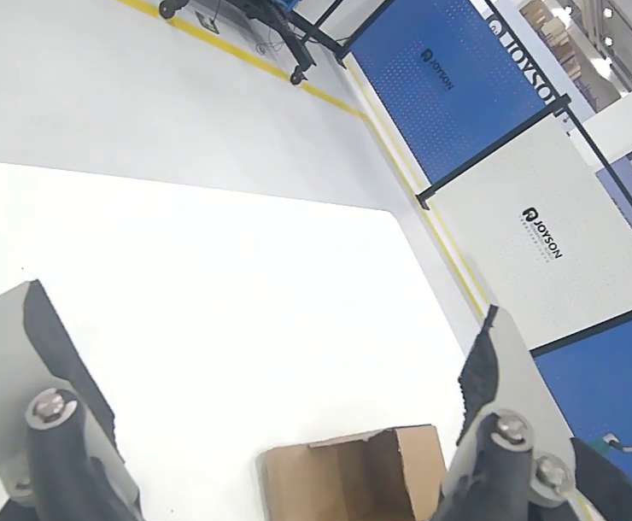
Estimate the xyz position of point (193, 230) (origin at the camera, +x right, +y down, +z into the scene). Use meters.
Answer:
(-0.125, -0.031, 0.414)

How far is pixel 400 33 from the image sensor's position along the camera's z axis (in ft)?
11.605

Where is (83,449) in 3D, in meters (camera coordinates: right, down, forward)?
(-0.043, 0.035, 0.069)

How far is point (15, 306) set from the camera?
86mm

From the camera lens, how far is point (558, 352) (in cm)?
296.9

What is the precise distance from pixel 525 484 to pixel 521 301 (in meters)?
3.360

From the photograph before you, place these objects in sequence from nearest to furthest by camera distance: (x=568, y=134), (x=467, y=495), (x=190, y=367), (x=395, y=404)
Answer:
1. (x=467, y=495)
2. (x=190, y=367)
3. (x=395, y=404)
4. (x=568, y=134)

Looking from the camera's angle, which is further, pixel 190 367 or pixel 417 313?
pixel 417 313

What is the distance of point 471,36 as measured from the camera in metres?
3.194

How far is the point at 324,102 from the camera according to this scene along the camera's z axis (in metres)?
2.962

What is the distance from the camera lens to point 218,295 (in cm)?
39.8

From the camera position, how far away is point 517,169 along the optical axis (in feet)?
10.020

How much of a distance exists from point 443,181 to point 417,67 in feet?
3.149

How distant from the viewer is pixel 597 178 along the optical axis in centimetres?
277.9

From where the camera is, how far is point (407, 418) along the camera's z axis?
21.96 inches

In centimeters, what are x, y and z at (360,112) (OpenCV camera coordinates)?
(36.8, -122.7, 352.1)

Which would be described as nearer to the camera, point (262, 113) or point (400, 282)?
point (400, 282)

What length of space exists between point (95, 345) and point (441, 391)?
1.837 ft

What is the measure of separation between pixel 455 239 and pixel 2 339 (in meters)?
3.471

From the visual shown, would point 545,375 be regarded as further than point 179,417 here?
Yes

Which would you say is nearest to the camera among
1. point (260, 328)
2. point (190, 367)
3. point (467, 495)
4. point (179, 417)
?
point (467, 495)

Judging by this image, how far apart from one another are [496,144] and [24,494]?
346.0 centimetres

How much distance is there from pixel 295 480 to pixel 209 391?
0.114 m
